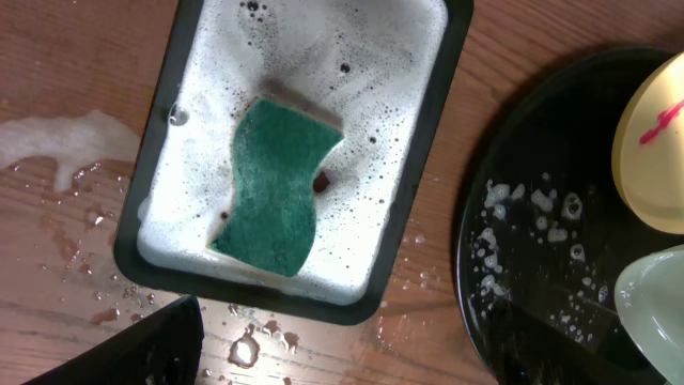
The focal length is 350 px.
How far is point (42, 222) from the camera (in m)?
0.239
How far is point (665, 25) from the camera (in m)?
0.337
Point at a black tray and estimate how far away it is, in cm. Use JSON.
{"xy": [162, 278], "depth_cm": 24.2}
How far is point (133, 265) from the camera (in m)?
0.232
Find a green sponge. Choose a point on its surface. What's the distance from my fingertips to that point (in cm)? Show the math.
Where the fingertips would meet: pixel (340, 316), depth ≈ 9.5 cm
Green sponge: pixel (283, 142), depth ≈ 24.4 cm
Forward = object depth - fingertip depth = 24.4 - 9.5 = 14.9 cm
Right of the fingertips ≈ -4.1 cm
Down from the fingertips ≈ -6.9 cm
Straight-line distance = √(forward² + right² + down²) = √(14.9² + (-4.1)² + (-6.9)²) = 16.9 cm
